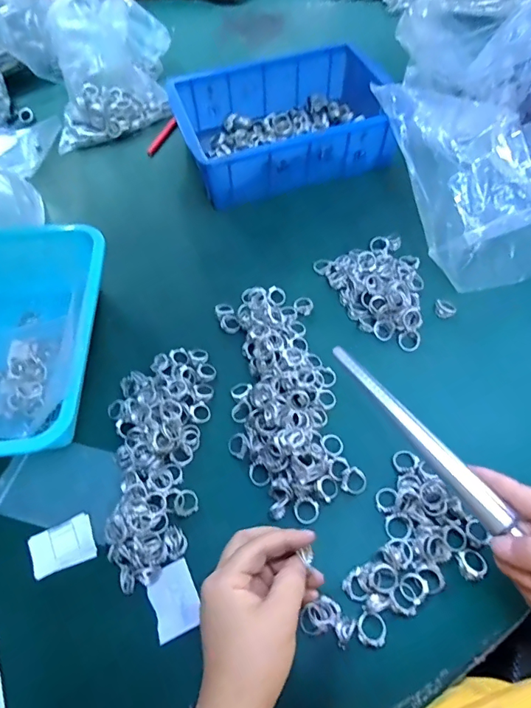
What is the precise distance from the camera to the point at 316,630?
344 millimetres

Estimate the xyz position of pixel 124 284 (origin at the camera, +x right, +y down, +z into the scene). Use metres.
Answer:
(-0.176, -0.087, 0.547)

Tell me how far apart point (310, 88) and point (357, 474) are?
0.609m

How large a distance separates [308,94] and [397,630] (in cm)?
73.0

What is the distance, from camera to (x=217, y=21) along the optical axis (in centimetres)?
93.8

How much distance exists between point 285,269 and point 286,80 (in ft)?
1.146

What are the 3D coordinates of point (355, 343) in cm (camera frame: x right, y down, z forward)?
(10.1, -1.2, 49.1)

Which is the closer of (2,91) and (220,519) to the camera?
(220,519)

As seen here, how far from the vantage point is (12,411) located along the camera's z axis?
0.448 metres

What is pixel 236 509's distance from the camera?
15.91 inches

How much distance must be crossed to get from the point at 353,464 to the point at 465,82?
2.039 feet

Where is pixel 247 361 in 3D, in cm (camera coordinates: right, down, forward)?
(-2.0, 0.8, 48.1)

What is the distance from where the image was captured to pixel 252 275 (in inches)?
21.29

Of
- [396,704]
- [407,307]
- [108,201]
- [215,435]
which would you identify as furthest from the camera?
[108,201]

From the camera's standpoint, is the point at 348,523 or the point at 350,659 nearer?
the point at 350,659

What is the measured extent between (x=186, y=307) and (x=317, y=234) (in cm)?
20.5

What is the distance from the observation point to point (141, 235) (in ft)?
1.934

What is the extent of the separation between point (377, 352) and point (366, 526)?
18.5 centimetres

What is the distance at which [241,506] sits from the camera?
15.95 inches

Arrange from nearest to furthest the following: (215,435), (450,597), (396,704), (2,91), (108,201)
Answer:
1. (396,704)
2. (450,597)
3. (215,435)
4. (108,201)
5. (2,91)

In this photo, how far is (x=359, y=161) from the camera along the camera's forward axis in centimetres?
62.3

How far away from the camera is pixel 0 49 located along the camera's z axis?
2.302 ft

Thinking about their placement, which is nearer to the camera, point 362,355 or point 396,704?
point 396,704
